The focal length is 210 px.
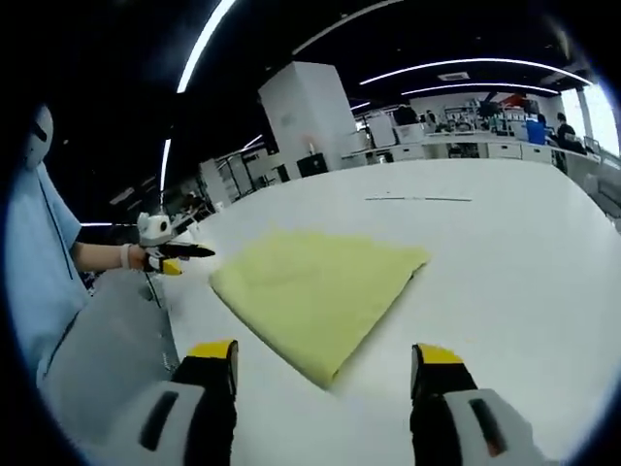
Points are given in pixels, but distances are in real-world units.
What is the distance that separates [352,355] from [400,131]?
8.218 feet

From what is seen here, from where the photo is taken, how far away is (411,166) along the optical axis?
2.549 feet

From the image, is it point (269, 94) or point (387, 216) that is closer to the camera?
point (387, 216)

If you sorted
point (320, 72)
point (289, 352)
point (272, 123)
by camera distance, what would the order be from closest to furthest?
point (289, 352), point (320, 72), point (272, 123)

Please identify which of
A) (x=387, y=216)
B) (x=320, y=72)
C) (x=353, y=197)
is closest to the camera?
(x=387, y=216)

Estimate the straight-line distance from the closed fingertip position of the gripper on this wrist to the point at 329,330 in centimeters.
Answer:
7.8

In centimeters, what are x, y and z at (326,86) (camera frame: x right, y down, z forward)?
(10.2, -264.2, 260.0)

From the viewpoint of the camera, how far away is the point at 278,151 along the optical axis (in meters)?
3.35

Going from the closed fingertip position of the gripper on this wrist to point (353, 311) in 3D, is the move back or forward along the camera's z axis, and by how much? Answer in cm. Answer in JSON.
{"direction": "forward", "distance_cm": 8.3}

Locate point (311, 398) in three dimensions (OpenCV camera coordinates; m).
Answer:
(-0.007, 0.128, 0.139)

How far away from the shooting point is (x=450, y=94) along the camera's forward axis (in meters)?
3.75

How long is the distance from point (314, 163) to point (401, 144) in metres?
1.21

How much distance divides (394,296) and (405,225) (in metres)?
0.20

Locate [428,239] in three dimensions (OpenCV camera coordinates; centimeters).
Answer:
(17.6, -1.3, 30.1)

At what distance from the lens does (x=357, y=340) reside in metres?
0.18

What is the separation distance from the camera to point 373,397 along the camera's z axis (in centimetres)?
12.4

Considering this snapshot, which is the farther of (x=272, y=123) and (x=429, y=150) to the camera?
(x=272, y=123)

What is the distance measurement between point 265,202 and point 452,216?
0.95m

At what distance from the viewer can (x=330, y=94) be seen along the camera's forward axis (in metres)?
2.67

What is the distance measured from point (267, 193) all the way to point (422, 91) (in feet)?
20.39

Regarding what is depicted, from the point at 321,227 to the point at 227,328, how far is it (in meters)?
0.31

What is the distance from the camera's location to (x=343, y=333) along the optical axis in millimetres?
190

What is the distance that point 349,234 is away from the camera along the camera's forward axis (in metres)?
0.40

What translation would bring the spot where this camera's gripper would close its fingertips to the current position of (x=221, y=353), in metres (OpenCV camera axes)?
(-0.061, -0.002, -0.043)

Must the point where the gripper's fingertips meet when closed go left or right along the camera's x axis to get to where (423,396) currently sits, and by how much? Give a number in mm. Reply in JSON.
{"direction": "right", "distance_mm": 30}

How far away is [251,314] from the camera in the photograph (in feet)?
0.88

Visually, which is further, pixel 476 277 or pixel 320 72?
pixel 320 72
